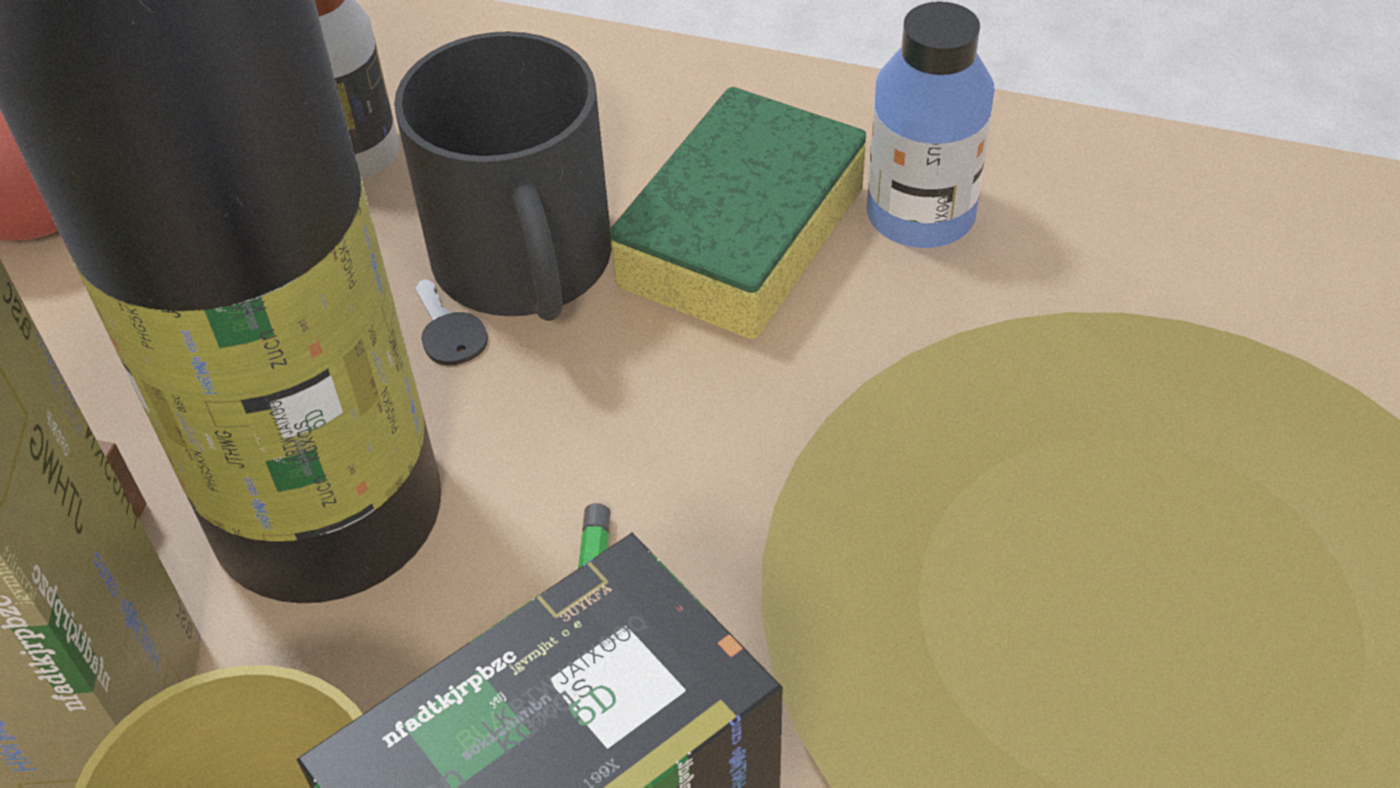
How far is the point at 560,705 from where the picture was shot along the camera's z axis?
1.149ft

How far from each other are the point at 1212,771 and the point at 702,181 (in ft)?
0.998

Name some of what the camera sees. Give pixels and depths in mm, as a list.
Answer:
- bottle (930, 129): 615 mm
- mug (513, 190): 588 mm

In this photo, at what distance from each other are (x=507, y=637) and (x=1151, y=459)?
1.021 ft

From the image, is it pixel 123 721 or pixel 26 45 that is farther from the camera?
pixel 123 721

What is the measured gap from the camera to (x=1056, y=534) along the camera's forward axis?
1.849 ft

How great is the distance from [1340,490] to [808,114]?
0.266 m

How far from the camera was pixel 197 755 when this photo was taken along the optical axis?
0.456m

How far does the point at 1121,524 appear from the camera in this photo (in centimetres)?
56.6

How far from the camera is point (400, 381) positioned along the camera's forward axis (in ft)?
1.710

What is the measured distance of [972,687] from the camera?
525 mm

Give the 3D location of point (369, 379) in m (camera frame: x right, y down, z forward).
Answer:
(-0.106, -0.005, 0.498)

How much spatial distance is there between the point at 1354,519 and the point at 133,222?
42.4cm

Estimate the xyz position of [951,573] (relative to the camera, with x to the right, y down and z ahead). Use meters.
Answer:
(0.090, 0.064, 0.554)

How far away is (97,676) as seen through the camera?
0.451m

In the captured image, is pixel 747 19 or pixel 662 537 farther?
pixel 747 19

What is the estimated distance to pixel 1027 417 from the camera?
0.594 meters

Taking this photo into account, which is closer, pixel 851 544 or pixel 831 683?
pixel 831 683
